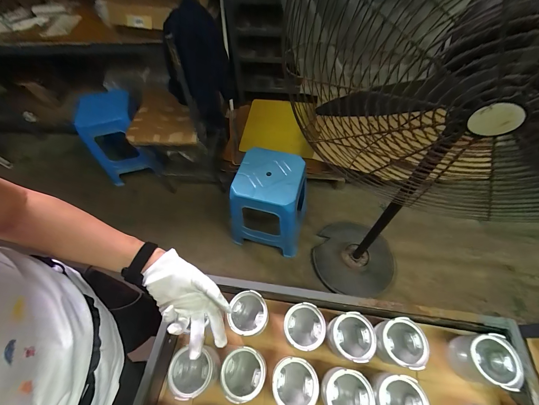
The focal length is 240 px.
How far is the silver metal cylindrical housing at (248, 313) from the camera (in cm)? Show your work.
Endpoints: (247, 290), (247, 336)
Actual span ≈ 10.4 cm
Apparent span = 336 - 290 = 46 px
Depth = focal length · actual span / apparent span = 240 · 10.4 / 46 = 54.3 cm
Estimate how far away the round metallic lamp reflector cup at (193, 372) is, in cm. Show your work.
Endpoints: (186, 346), (186, 401)
Actual span ≈ 11.0 cm
Apparent span = 401 - 346 = 55 px
Depth = focal length · actual span / apparent span = 240 · 11.0 / 55 = 48.0 cm
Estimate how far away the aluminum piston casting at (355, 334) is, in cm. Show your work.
Endpoints: (354, 312), (354, 362)
Actual span ≈ 10.7 cm
Apparent span = 362 - 312 = 50 px
Depth = focal length · actual span / apparent span = 240 · 10.7 / 50 = 51.4 cm
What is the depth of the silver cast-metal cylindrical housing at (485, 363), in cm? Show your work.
Endpoints: (447, 350), (524, 372)
Actual span ≈ 16.1 cm
Apparent span = √((524 - 447)² + (372 - 350)²) = 80 px
Depth = focal length · actual span / apparent span = 240 · 16.1 / 80 = 48.3 cm
